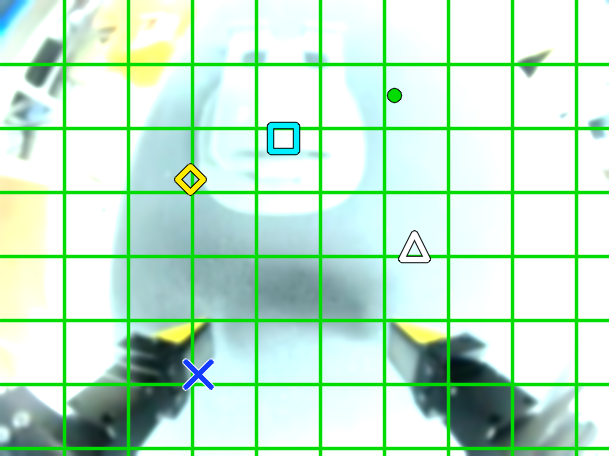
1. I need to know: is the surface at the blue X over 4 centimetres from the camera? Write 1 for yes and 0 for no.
1
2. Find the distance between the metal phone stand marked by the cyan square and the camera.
The camera is 9.9 centimetres from the metal phone stand marked by the cyan square.
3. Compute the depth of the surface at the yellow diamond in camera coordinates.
Depth: 11.6 centimetres.
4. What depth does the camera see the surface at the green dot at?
Close to 12.9 centimetres.
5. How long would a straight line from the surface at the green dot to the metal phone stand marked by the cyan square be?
Best guess: 8.4 centimetres.
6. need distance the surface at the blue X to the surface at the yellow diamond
Just about 9.4 centimetres.
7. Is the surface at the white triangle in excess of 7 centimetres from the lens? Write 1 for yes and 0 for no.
1
